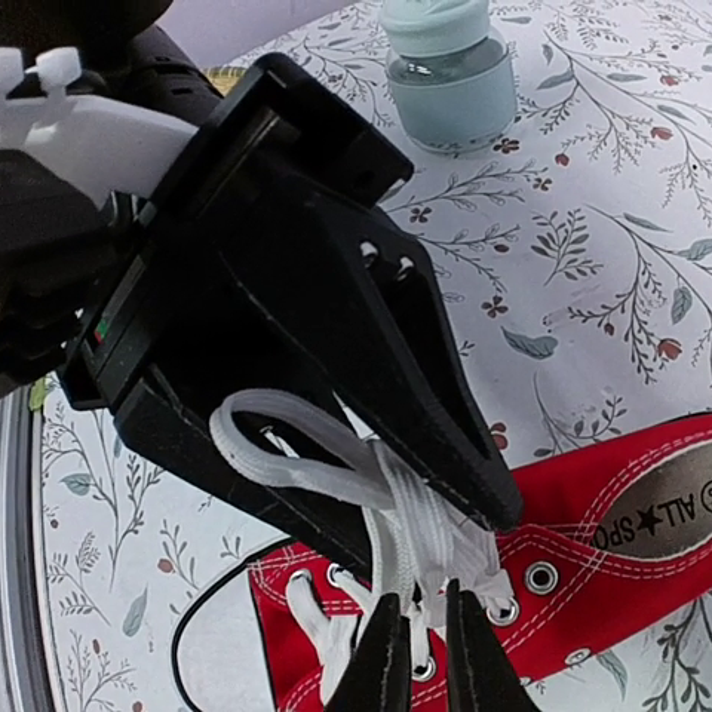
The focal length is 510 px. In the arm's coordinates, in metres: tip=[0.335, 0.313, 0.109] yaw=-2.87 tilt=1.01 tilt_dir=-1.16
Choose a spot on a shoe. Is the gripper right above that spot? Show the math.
Shoe: pixel (641, 519)
Spot straight below the gripper: (485, 618)
Offset right in the image ≈ 0.062 m
Offset up in the image ≈ 0.028 m
Image right, in the arm's axes = (cos(yaw), sin(yaw)) = (cos(-2.87), sin(-2.87)) = (-0.963, -0.268)
Image up, in the arm's axes = (-sin(yaw), cos(yaw)) = (0.268, -0.963)
Move = offset right × image right + offset up × image up = 0.062 × (-0.963, -0.268) + 0.028 × (0.268, -0.963) = (-0.052, -0.044) m
Goal = tip + move = (0.335, 0.313) + (-0.052, -0.044) = (0.283, 0.269) m
Distance to move = √((-0.052)² + (-0.044)²) = 0.068 m
Lined up (within 0.02 m)? 0.068 ≥ 0.02, so no
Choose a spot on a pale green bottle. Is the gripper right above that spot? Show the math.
Pale green bottle: pixel (450, 70)
Spot straight below the gripper: (485, 618)
Offset right in the image ≈ 0.014 m, ignoring height (the point only appears left of the landing spot because of the viewpoint)
Offset up in the image ≈ 0.274 m
Image right, in the arm's axes = (cos(yaw), sin(yaw)) = (cos(-2.87), sin(-2.87)) = (-0.963, -0.268)
Image up, in the arm's axes = (-sin(yaw), cos(yaw)) = (0.268, -0.963)
Move = offset right × image right + offset up × image up = 0.014 × (-0.963, -0.268) + 0.274 × (0.268, -0.963) = (0.060, -0.268) m
Goal = tip + move = (0.335, 0.313) + (0.060, -0.268) = (0.395, 0.045) m
Distance to move = √(0.060² + (-0.268)²) = 0.275 m
Lined up (within 0.02 m)? 0.275 ≥ 0.02, so no
